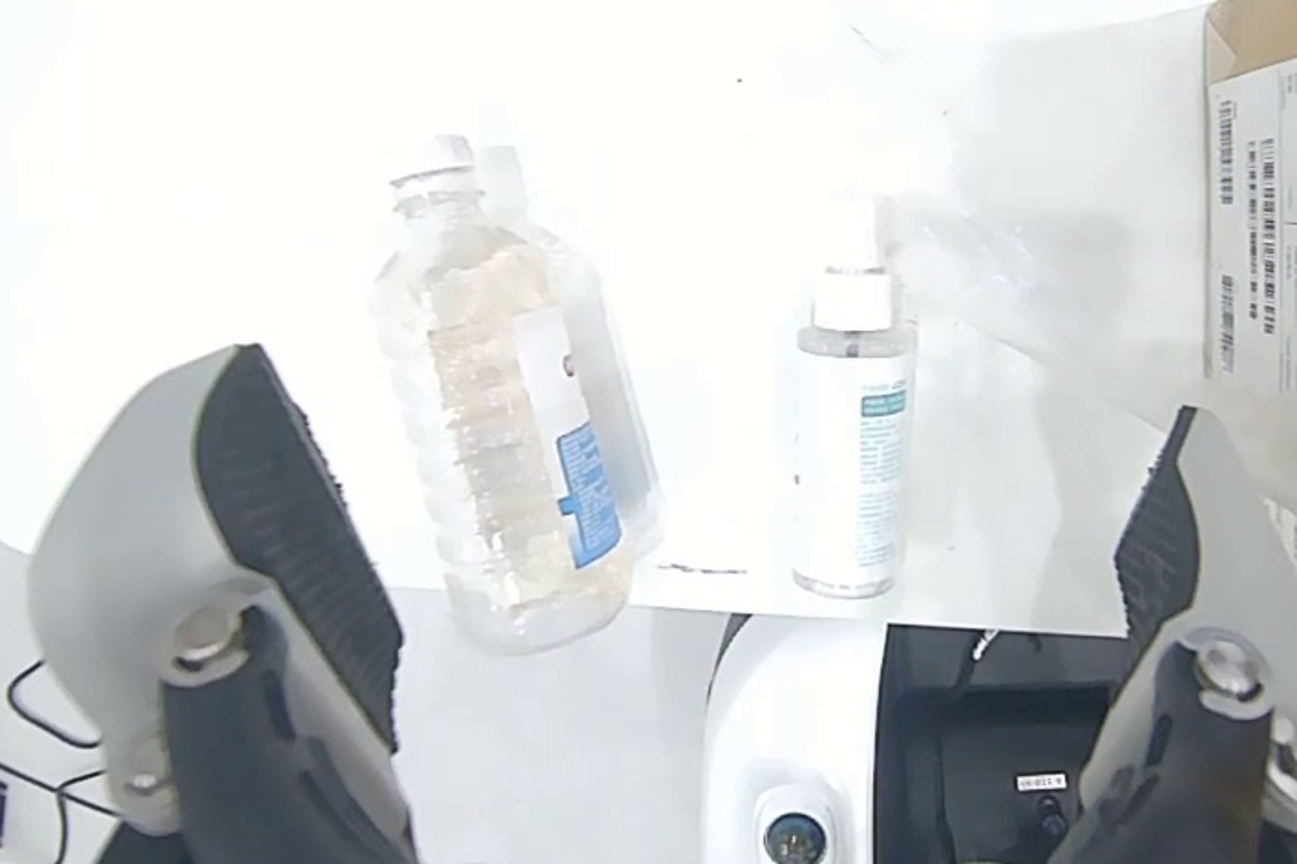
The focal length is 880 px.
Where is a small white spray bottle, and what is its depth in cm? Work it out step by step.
Position in the image: (855, 355)
Edge pixels: (850, 598), (858, 198)
Size in pixels = sqrt((858 - 850)**2 + (598 - 198)**2) = 400 px
True size ~ 14.4 cm
Depth = focal length * true size / size in pixels = 880 * 14.4 / 400 = 31.7 cm
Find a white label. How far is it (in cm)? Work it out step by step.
Position in the image: (1286, 181)
Edge pixels: (1286, 64), (1286, 393)
Size in pixels = 393 - 64 = 329 px
True size ~ 8.9 cm
Depth = focal length * true size / size in pixels = 880 * 8.9 / 329 = 23.8 cm
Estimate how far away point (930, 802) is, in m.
0.77
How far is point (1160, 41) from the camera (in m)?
0.29
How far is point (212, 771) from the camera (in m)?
0.07
